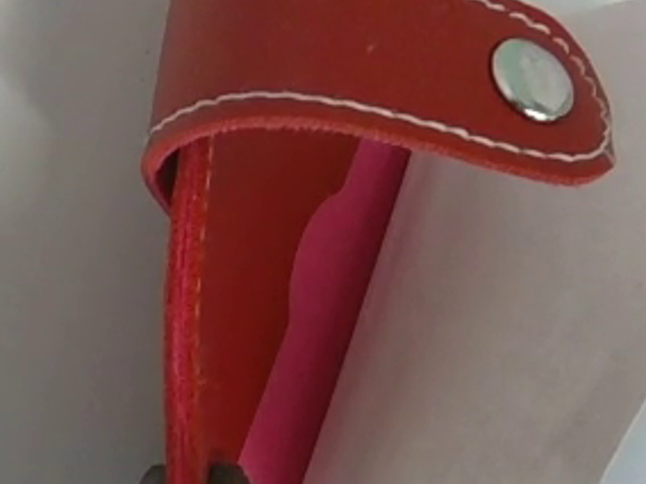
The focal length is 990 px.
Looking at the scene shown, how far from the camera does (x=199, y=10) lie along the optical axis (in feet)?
0.35

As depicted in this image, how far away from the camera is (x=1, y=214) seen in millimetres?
128

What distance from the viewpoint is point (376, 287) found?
16.2cm

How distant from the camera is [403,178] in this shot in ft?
0.56

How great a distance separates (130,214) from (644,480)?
0.259 ft

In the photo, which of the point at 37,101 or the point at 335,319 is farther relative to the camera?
the point at 335,319

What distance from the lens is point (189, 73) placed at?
104 millimetres

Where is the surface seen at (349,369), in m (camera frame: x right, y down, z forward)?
(0.004, 0.021, 0.159)

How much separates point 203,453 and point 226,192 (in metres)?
0.03

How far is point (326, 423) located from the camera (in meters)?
0.16

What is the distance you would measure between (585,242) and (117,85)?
7.0cm

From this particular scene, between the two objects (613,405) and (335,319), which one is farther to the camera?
(335,319)

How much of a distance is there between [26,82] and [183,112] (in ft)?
0.13

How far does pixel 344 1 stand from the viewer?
10.5 centimetres

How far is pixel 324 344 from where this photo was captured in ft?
0.52

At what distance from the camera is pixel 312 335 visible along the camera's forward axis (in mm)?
156

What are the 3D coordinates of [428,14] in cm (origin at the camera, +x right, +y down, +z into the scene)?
(1.1, -2.3, 10.8)

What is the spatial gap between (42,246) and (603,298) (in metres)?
0.08

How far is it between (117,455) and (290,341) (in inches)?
1.26

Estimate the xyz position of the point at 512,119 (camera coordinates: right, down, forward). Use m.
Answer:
(0.020, -0.013, 0.109)
